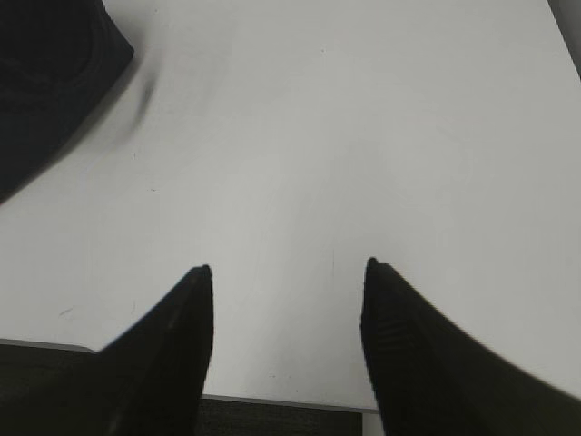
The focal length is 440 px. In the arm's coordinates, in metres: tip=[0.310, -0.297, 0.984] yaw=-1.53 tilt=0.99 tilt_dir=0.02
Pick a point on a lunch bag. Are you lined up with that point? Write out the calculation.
Lunch bag: pixel (50, 82)
Going straight down, the gripper lands at: (275, 410)
Offset right in the image: about -0.183 m
Offset up in the image: about 0.237 m
Image right, in the arm's axes = (cos(yaw), sin(yaw)) = (cos(-1.53), sin(-1.53)) = (0.041, -0.999)
Image up, in the arm's axes = (-sin(yaw), cos(yaw)) = (0.999, 0.041)
Move = offset right * image right + offset up * image up = -0.183 * (0.041, -0.999) + 0.237 * (0.999, 0.041) = (0.229, 0.193) m
New position = tip + move = (0.310, -0.297) + (0.229, 0.193) = (0.539, -0.104) m
Length of the move = sqrt(0.229^2 + 0.193^2) = 0.299 m
Lined up (within 0.02 m)? 0.299 >= 0.02, so no
